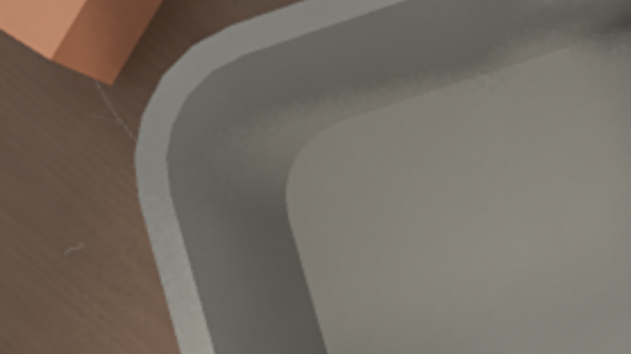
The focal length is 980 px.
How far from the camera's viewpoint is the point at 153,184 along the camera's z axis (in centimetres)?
19.7

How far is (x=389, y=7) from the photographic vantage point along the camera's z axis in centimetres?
19.1

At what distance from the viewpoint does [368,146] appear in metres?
0.273

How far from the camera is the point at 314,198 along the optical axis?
27.6cm

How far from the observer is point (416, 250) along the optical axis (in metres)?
0.267

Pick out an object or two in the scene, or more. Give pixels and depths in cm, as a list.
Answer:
- bin (552, 293): 25.7 cm

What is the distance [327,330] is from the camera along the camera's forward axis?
271 millimetres
